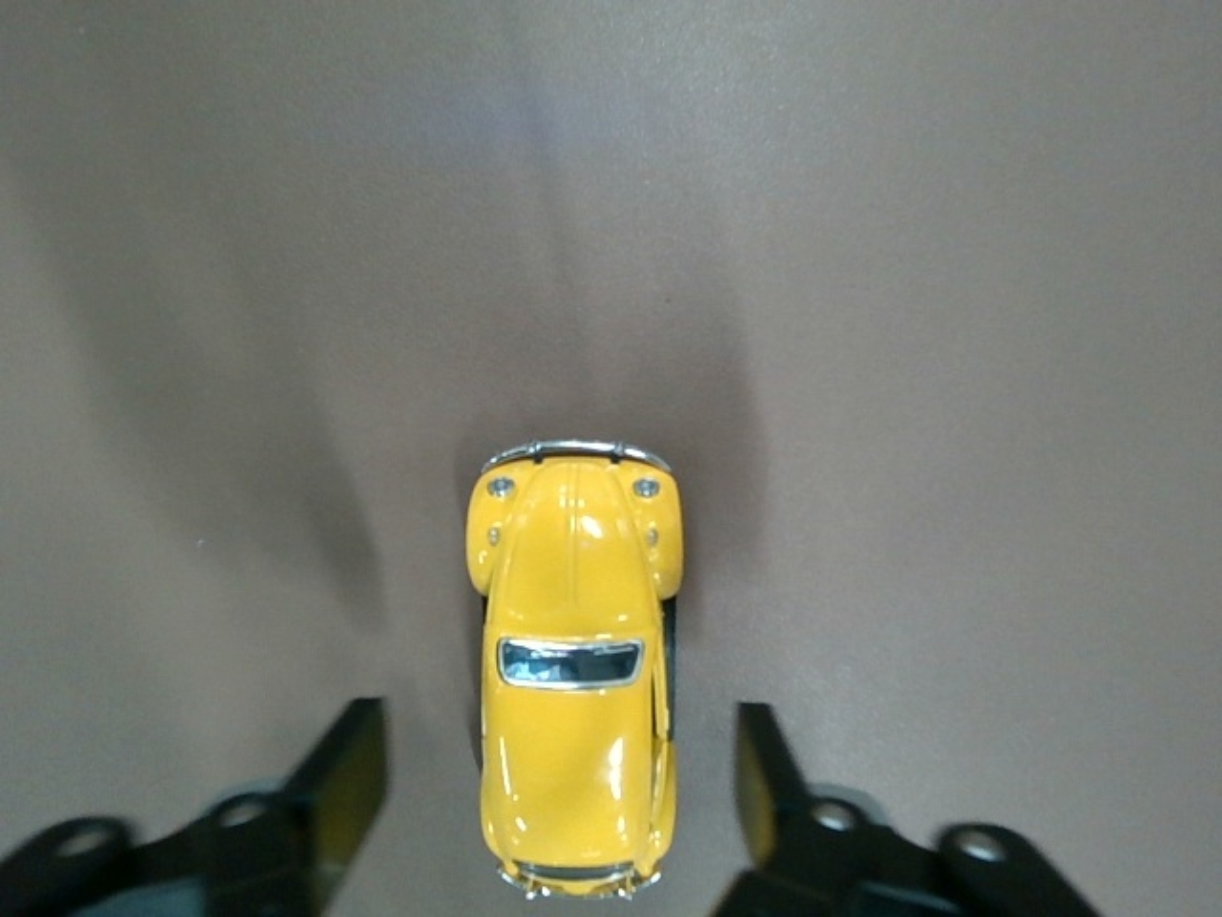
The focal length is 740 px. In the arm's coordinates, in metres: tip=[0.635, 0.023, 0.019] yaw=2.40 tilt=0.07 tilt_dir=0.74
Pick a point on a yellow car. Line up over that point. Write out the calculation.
Yellow car: at (569, 669)
Where the gripper would land: (567, 730)
Gap right in the picture ≈ 0.002 m
Gap up in the picture ≈ 0.022 m
Picture right, in the arm's axes = (cos(yaw), sin(yaw)) = (cos(2.40), sin(2.40)) = (-0.737, 0.675)
Picture up, in the arm's axes = (-sin(yaw), cos(yaw)) = (-0.675, -0.737)
Move = gap right * picture right + gap up * picture up = 0.002 * (-0.737, 0.675) + 0.022 * (-0.675, -0.737) = (-0.016, -0.015) m
New position = tip + move = (0.635, 0.023) + (-0.016, -0.015) = (0.619, 0.008) m
Length of the move = sqrt((-0.016)^2 + (-0.015)^2) = 0.022 m
Lined up already (within 0.02 m)? 0.022 >= 0.02, so no
